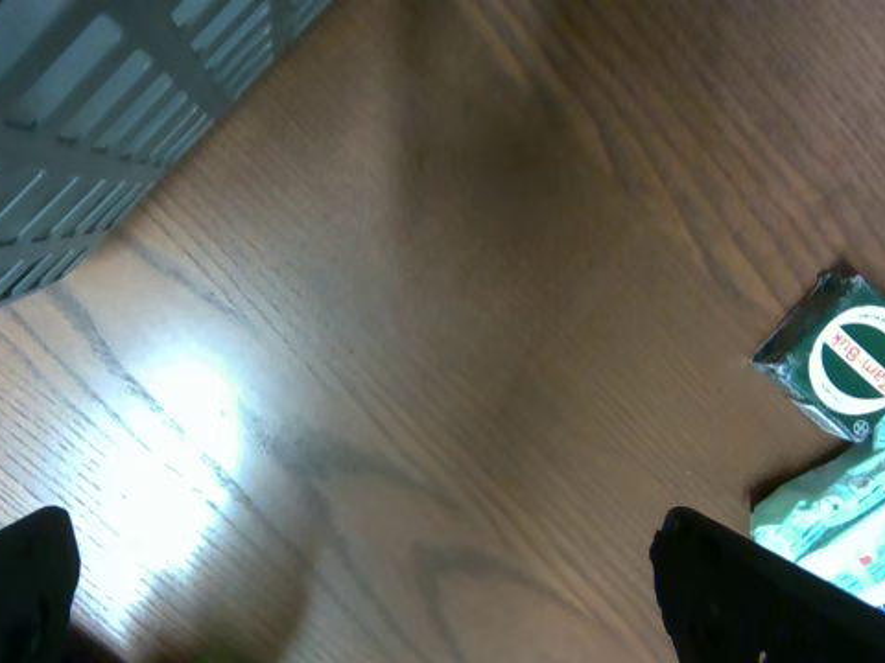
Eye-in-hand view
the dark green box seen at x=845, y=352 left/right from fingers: 24.3 cm to the right
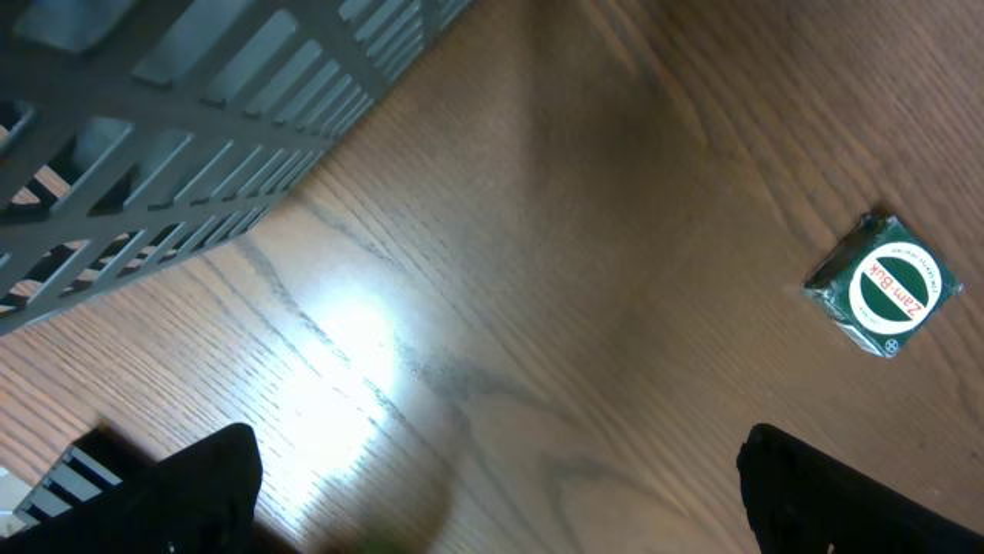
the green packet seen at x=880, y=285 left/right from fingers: 23.4 cm to the right
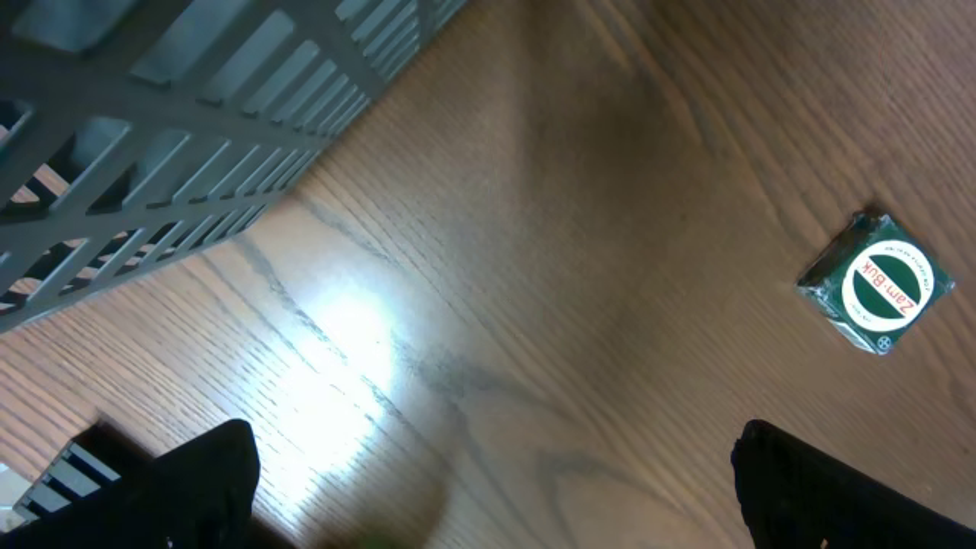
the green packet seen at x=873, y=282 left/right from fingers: 23.4 cm to the right
